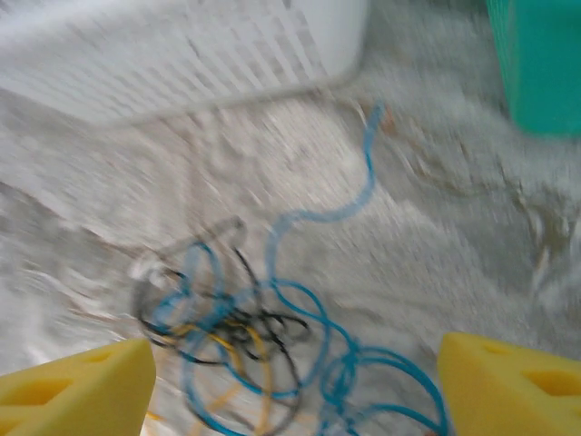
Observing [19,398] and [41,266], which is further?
[41,266]

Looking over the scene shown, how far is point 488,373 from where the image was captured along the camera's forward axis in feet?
0.23

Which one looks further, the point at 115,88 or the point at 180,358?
the point at 115,88

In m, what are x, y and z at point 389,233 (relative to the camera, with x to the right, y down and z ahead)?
(0.046, 0.007, 0.167)

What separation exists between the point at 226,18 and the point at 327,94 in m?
0.08

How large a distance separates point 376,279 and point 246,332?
0.07 metres

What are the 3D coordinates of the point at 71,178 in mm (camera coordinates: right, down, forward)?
(-158, -29, 252)

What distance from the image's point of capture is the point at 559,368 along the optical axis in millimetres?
71

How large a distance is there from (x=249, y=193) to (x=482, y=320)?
0.13 metres

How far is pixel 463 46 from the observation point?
196 millimetres

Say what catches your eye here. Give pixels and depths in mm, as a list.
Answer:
- white basket (182, 45): 163 mm

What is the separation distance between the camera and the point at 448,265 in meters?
0.15

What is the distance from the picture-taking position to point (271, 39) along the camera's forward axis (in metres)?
0.16

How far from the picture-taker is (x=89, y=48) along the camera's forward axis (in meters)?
0.16

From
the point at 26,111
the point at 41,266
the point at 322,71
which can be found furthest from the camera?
the point at 26,111

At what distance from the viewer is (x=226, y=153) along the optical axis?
0.22m

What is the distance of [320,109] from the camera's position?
209 mm

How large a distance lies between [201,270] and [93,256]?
0.08 metres
